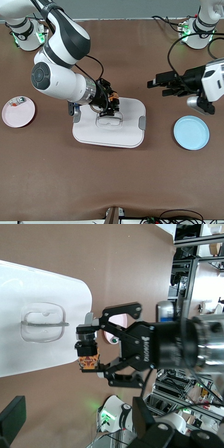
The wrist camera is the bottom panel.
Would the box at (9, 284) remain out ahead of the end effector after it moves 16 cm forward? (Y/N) Y.
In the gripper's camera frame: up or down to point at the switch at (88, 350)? Up.
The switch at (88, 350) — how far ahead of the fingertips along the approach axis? ~14.5 cm.
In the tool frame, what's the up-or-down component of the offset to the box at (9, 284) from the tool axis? Up: 15.1 cm.
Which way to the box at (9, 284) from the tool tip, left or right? Left.
